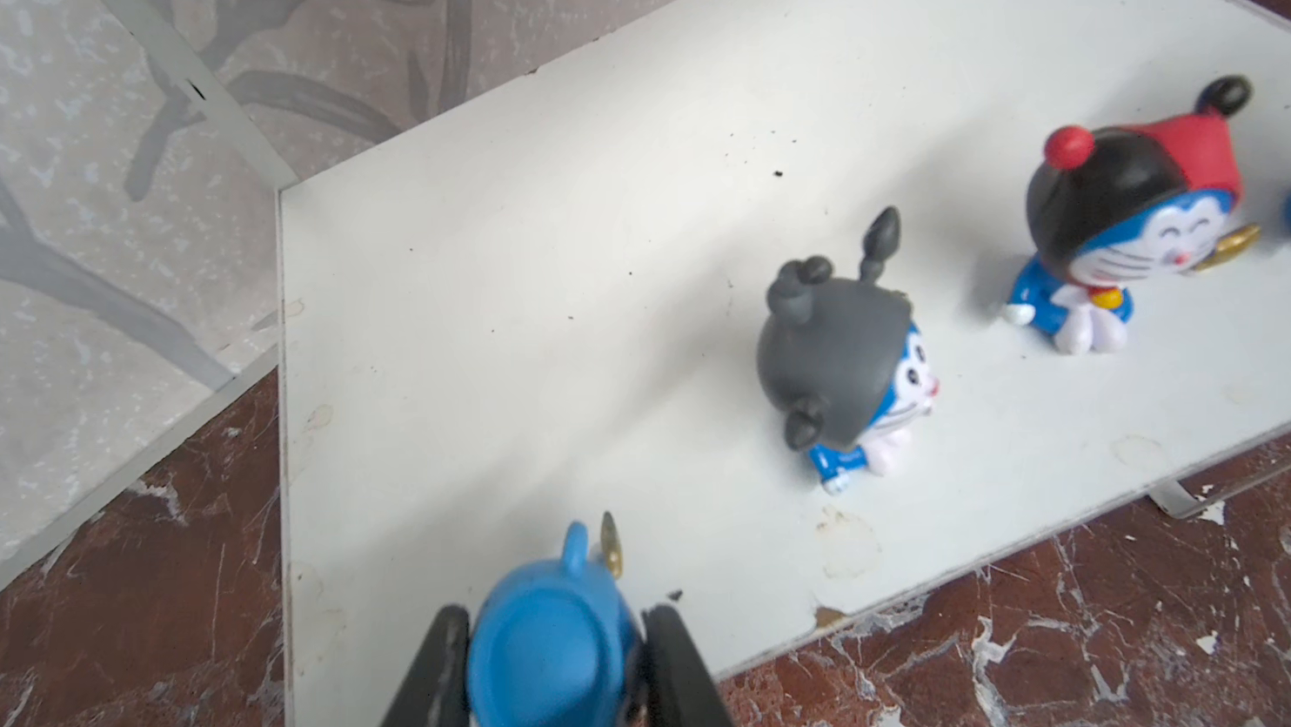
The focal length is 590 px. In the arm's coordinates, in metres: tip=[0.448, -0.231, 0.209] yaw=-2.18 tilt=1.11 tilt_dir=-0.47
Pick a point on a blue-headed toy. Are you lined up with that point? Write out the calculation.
Blue-headed toy: pixel (550, 681)
Where the gripper would land if lowered straight down: (558, 644)
Offset right in the image ≈ 0.001 m
Offset up in the image ≈ -0.005 m
Image right, in the arm's axes = (cos(yaw), sin(yaw)) = (cos(-2.18), sin(-2.18)) = (-0.572, -0.820)
Image up, in the arm's axes = (-sin(yaw), cos(yaw)) = (0.820, -0.572)
Move = offset right × image right + offset up × image up = 0.001 × (-0.572, -0.820) + (-0.005) × (0.820, -0.572) = (-0.005, 0.002) m
New position = tip + move = (0.448, -0.231) + (-0.005, 0.002) = (0.443, -0.229) m
Length of the move = √((-0.005)² + 0.002²) = 0.005 m
Lined up (within 0.02 m)? 0.005 < 0.02, so yes
